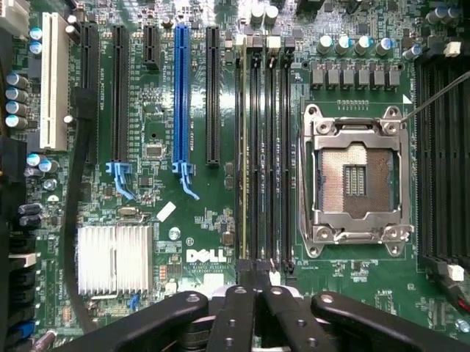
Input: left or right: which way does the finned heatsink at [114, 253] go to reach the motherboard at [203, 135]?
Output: right
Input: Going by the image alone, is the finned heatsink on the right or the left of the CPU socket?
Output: left
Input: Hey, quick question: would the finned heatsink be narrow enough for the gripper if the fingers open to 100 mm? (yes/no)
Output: yes
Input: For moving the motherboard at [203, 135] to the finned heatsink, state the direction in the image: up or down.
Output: down
